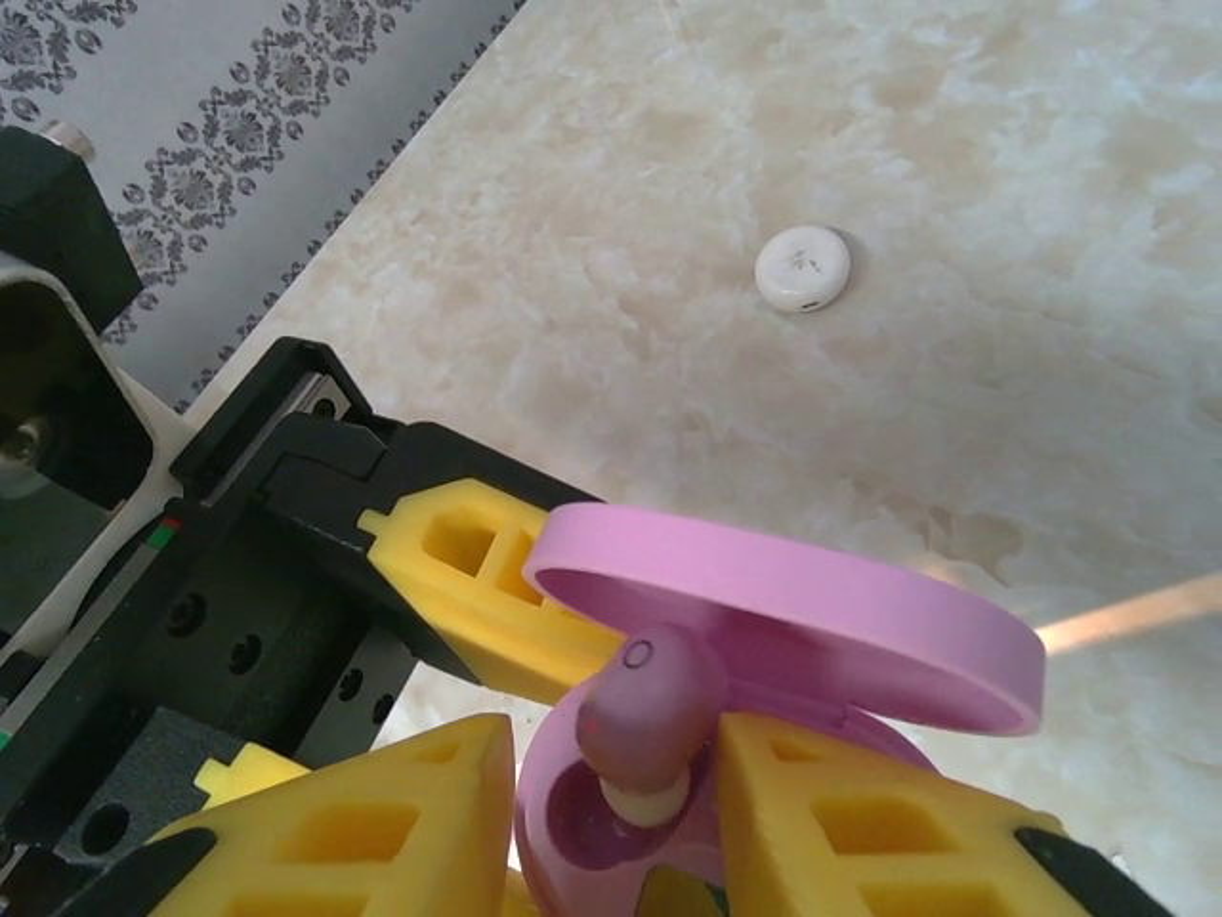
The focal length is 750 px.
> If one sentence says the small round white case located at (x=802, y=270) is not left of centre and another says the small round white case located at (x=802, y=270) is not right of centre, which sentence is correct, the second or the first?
The first.
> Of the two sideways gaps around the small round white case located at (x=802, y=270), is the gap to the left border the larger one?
Yes.
